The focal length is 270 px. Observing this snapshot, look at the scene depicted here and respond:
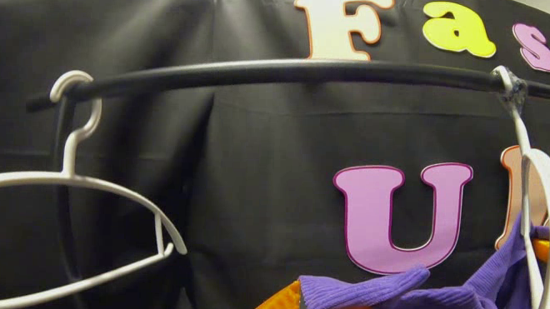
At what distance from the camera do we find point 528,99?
47.5 centimetres

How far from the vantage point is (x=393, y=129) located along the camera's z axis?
0.555 meters

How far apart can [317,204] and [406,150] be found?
0.243 metres

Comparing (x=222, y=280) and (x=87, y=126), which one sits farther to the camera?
(x=222, y=280)

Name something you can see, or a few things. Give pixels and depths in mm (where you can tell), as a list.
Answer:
- black clothes rail (312, 72): 164 mm
- purple ribbed garment (447, 306)

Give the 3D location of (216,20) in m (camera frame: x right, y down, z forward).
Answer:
(-0.197, -0.469, 0.719)

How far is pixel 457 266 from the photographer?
0.462 m

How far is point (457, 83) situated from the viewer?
164 mm

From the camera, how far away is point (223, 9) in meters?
0.733

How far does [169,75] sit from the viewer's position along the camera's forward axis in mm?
162

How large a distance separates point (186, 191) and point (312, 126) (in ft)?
1.066

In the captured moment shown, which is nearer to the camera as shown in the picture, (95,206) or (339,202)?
(95,206)

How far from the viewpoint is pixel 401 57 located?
0.585 m

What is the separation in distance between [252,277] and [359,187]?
0.323 meters

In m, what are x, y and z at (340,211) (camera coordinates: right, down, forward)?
(0.138, 0.138, 0.545)

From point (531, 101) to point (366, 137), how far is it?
534mm

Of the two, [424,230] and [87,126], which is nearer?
[87,126]

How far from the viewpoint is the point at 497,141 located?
1.565 ft
